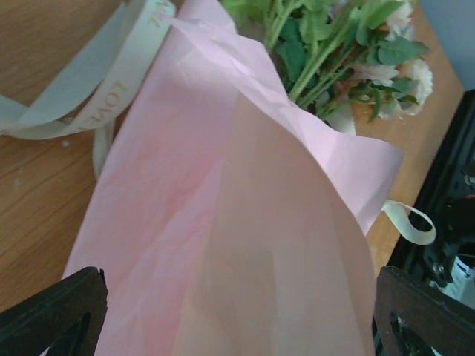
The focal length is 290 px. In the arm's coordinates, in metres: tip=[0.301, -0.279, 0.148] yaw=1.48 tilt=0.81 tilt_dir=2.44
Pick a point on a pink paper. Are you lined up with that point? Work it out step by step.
Pink paper: pixel (144, 233)
Spot straight below the gripper: (143, 259)
Gap right in the image: about -0.001 m
Gap up in the image: about 0.018 m
Image right, in the arm's axes = (cos(yaw), sin(yaw)) = (cos(1.48), sin(1.48)) = (0.091, 0.996)
Image up, in the arm's axes = (-sin(yaw), cos(yaw)) = (-0.996, 0.091)
Move = gap right * image right + gap up * image up = -0.001 * (0.091, 0.996) + 0.018 * (-0.996, 0.091) = (-0.018, 0.001) m
Target = tip + move = (0.301, -0.279) + (-0.018, 0.001) = (0.283, -0.278) m
Length of the move = sqrt((-0.018)^2 + 0.001^2) = 0.018 m
Lined up (within 0.02 m)? 0.018 < 0.02, so yes
